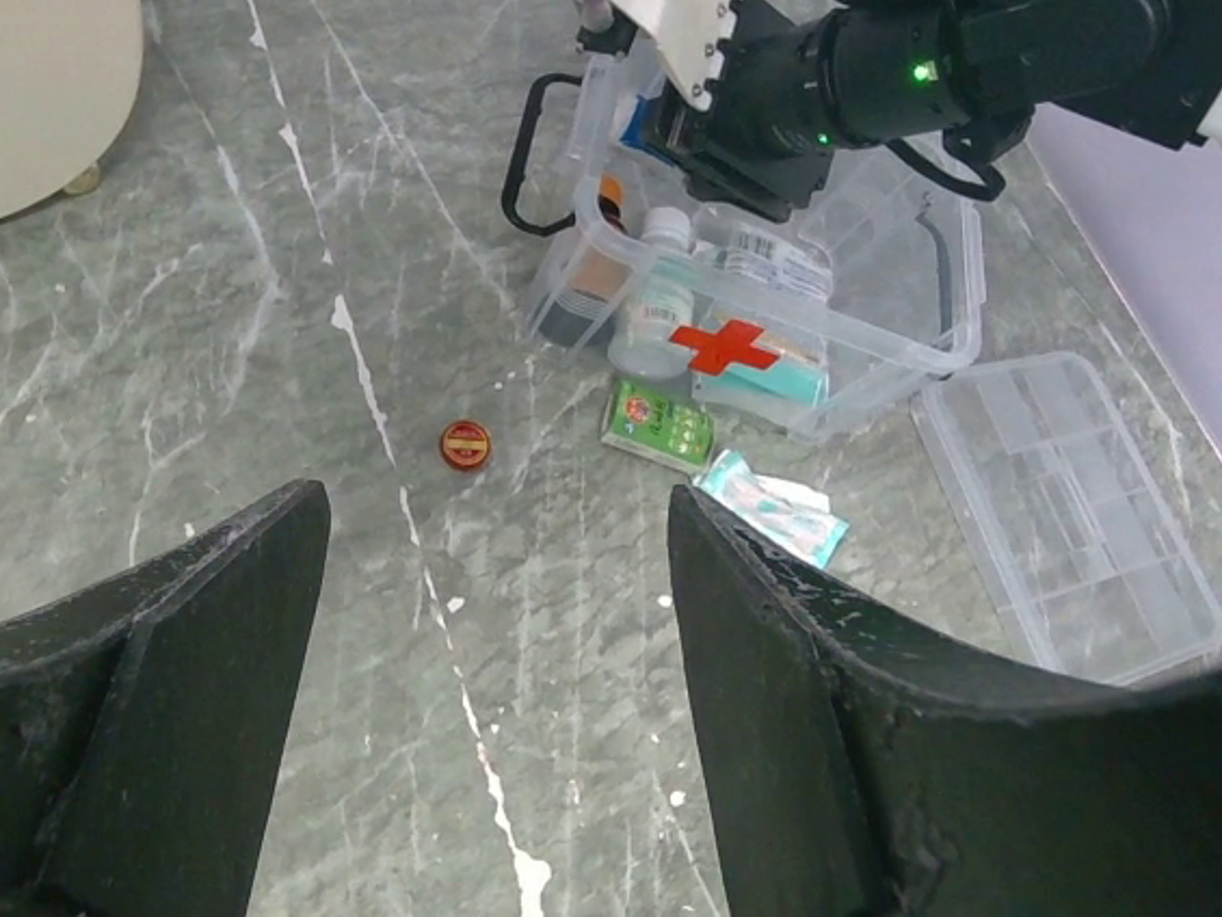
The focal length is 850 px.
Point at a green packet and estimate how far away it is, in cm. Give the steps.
Position in the image: (649, 424)
Endpoints: (606, 408), (712, 446)
Apparent size = sqrt((712 - 606)^2 + (446 - 408)^2) = 113 px
True size ≈ 6.3 cm
Depth = focal length * true size / apparent size = 850 * 6.3 / 113 = 47.4 cm
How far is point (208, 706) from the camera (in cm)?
10.1
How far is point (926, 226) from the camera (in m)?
0.488
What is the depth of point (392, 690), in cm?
38.8
